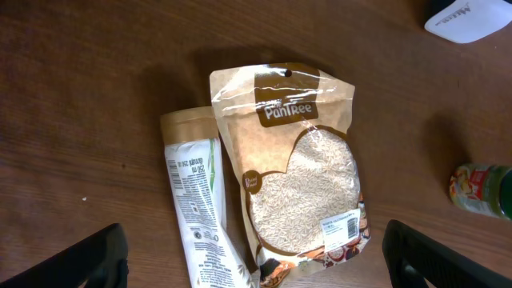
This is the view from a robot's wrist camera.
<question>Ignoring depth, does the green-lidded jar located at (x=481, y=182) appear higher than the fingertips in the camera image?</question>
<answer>yes</answer>
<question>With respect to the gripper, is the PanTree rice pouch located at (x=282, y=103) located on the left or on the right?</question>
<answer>right</answer>
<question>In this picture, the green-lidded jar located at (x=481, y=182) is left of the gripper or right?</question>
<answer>right</answer>
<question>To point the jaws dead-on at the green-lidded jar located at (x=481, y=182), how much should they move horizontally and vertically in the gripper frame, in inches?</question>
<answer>11.2 inches to the right / 4.5 inches down</answer>
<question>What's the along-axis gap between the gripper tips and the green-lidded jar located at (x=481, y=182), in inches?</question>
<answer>7.9 inches</answer>
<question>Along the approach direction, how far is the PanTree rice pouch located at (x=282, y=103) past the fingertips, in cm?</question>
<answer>19.3 centimeters</answer>
